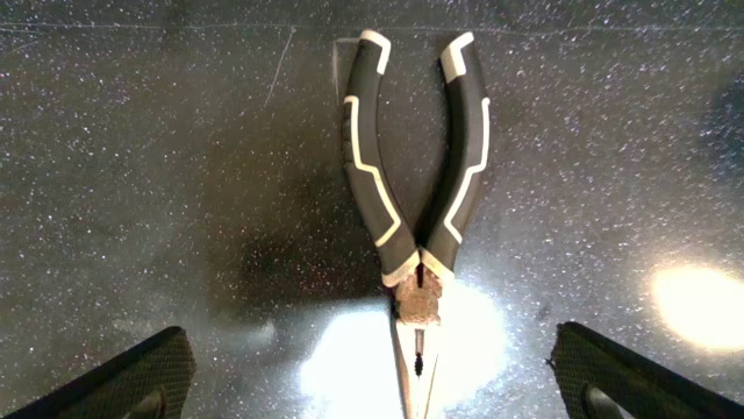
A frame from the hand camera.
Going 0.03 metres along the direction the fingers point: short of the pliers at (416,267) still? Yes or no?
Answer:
Yes
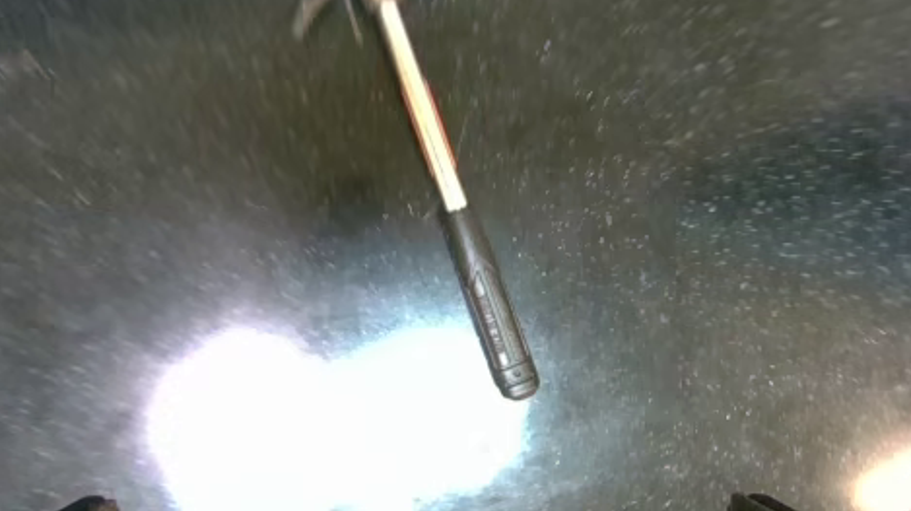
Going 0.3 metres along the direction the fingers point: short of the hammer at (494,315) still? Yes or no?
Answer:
No
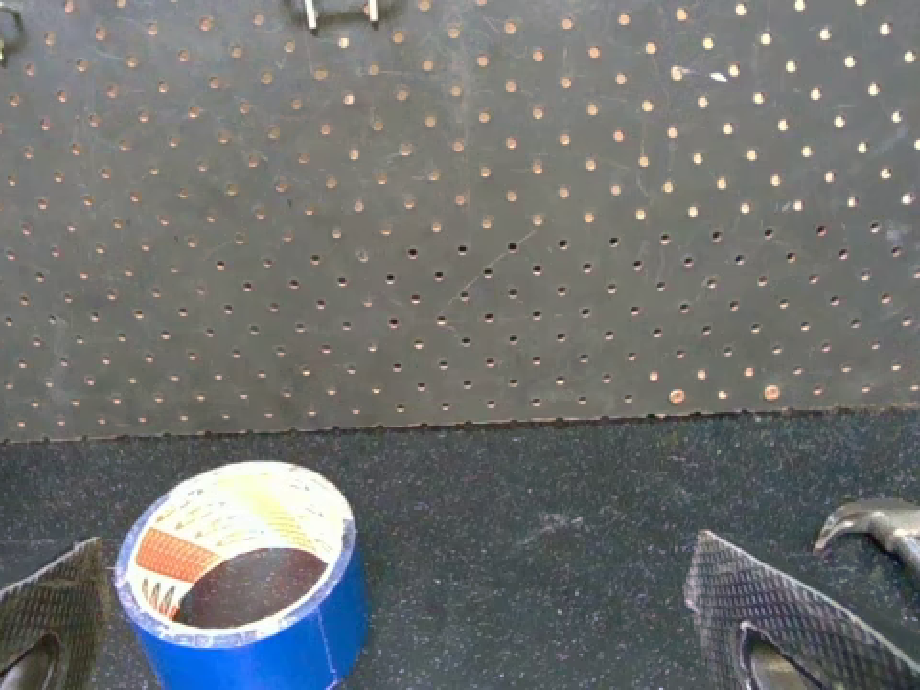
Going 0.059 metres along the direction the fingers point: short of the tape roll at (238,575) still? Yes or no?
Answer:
Yes
